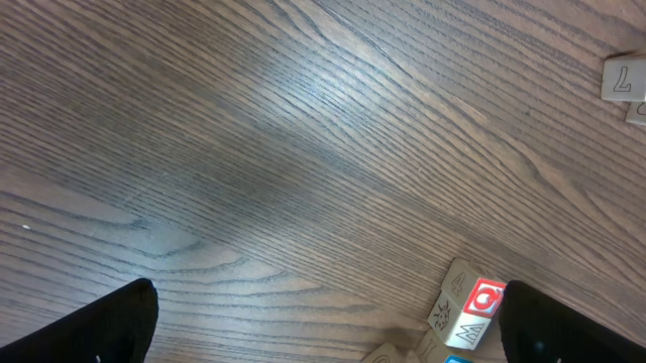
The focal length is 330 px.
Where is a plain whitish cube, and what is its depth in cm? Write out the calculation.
Pixel: (458, 327)
Endpoints: (444, 344), (463, 311)
Apparent span = sqrt((463 - 444)**2 + (344 - 311)**2) = 38 px
Real span ~ 3.0 cm
Distance = focal length * real span / apparent span = 330 * 3.0 / 38 = 26.1 cm
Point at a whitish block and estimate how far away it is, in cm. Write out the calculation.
Pixel: (624, 69)
Endpoints: (623, 56), (623, 100)
Apparent span = 100 - 56 = 44 px
Real span ~ 3.0 cm
Distance = focal length * real span / apparent span = 330 * 3.0 / 44 = 22.5 cm
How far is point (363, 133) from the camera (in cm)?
21.7
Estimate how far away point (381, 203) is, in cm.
23.5
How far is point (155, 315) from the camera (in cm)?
8.9
